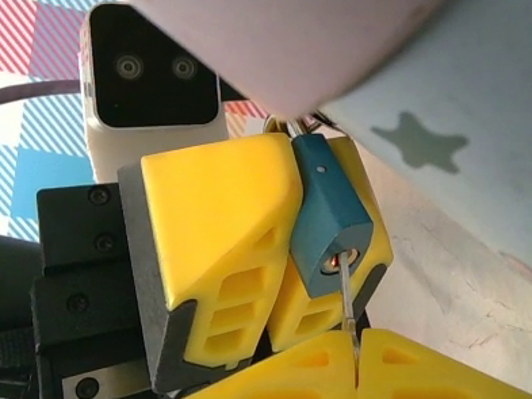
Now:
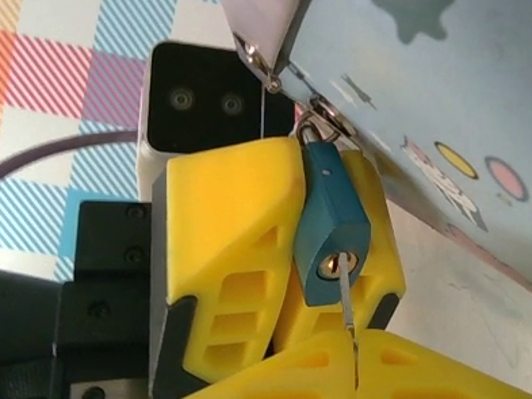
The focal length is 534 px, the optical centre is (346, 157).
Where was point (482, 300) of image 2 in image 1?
[421, 251]
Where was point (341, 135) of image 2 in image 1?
moved
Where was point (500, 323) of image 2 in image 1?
[435, 273]
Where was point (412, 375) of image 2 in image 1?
on the gripper
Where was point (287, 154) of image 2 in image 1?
moved
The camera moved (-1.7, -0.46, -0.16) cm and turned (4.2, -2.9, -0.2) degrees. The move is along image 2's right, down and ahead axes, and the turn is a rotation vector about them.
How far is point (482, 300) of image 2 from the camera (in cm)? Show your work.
Match in image 1: (421, 251)
Lens distortion: small
Corrected for the turn = (421, 251) rotated by (-4.2, 2.9, 0.2) degrees = (450, 293)
Shift in x = 450 - 482 = -32 px
Pixels from centre = 450 - 346 = 104 px
Depth = (focal length * move right - pixels from centre * move ahead) / shift = (534 * (-1.7) - 104 * (-0.16)) / (-32) = (-907.8 - (-16.64)) / (-32) = -891.16 / (-32) = 27.8 cm
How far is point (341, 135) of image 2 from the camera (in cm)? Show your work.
Match in image 1: it moved, so can't triangulate
Estimated depth ~ 13.1 cm
